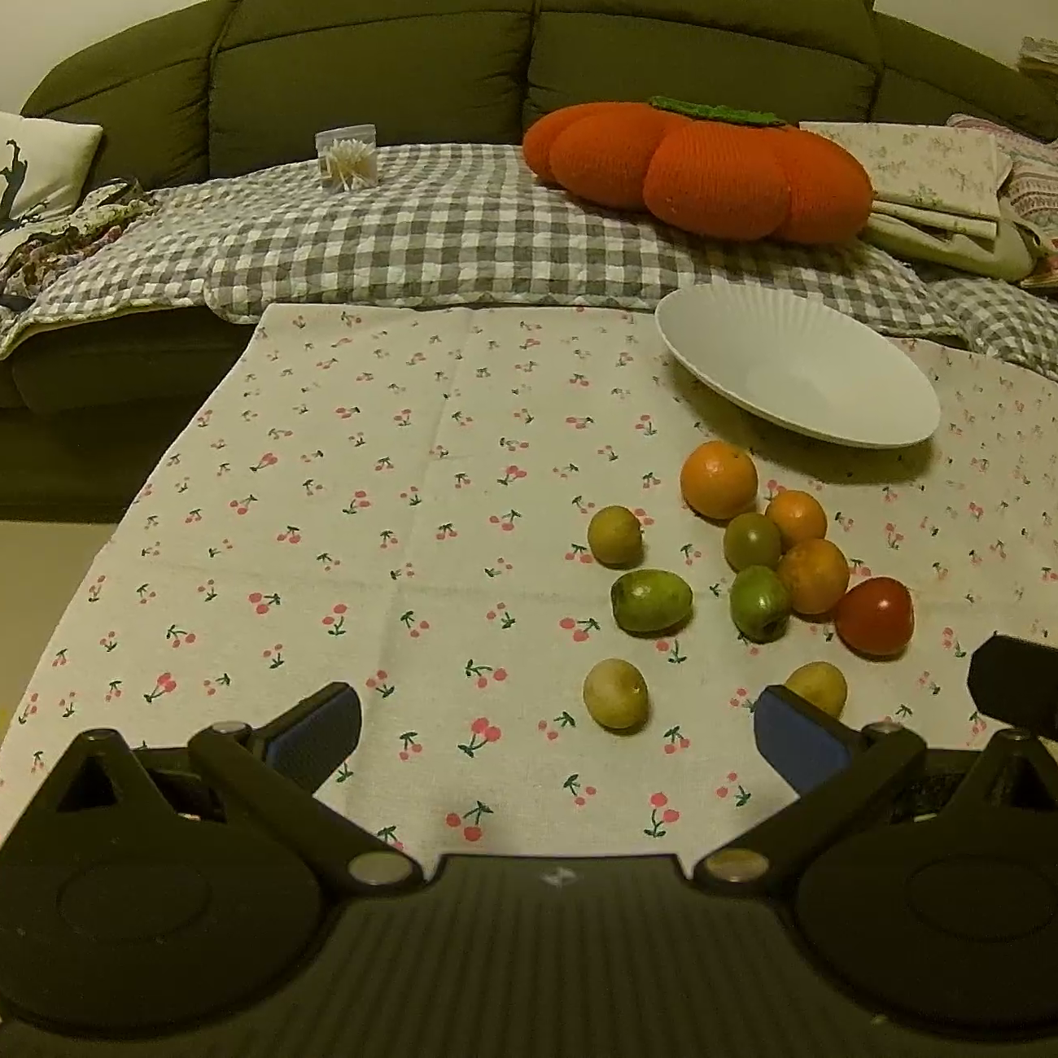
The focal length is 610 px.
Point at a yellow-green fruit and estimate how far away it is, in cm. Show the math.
Location: (613, 531)
Endpoints: (614, 505), (614, 566)
Apparent size = 566 - 505 = 61 px
Physical size ~ 2.8 cm
Distance from the camera = focal length * physical size / apparent size = 610 * 2.8 / 61 = 28.0 cm
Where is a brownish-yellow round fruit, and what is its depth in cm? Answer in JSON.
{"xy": [816, 570], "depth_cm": 25.4}
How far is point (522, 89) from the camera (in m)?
0.77
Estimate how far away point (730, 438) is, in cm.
35.4
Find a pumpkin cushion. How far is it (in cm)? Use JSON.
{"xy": [744, 177], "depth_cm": 41.6}
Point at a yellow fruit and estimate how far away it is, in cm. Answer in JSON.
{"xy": [816, 681], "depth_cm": 21.9}
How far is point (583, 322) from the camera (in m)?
0.45
